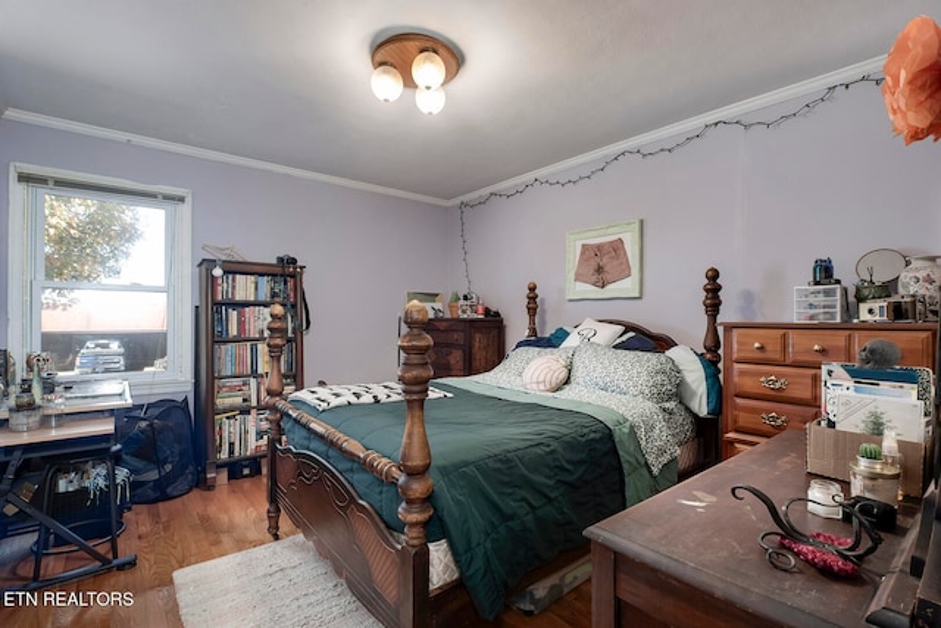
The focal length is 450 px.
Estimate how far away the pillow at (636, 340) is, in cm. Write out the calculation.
Opposite edges: (613, 345), (659, 349)
True size ≈ 31.9 cm
Size in the image = √((659 − 613)² + (349 − 345)²) = 46 px
Depth = focal length × true size / size in the image = 450 × 31.9 / 46 = 312.1 cm
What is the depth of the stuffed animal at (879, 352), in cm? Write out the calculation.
Opposite edges: (857, 354), (901, 354)
True size ≈ 9.9 cm
Size in the image = 901 − 857 = 44 px
Depth = focal length × true size / size in the image = 450 × 9.9 / 44 = 101.2 cm
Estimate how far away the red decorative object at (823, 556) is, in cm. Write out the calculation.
Opposite edges: (782, 547), (856, 564)
True size ≈ 10.8 cm
Size in the image = √((856 − 782)² + (564 − 547)²) = 76 px
Depth = focal length × true size / size in the image = 450 × 10.8 / 76 = 63.9 cm
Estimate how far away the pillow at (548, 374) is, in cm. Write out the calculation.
Opposite edges: (522, 374), (569, 374)
True size ≈ 29.3 cm
Size in the image = 569 − 522 = 47 px
Depth = focal length × true size / size in the image = 450 × 29.3 / 47 = 280.5 cm
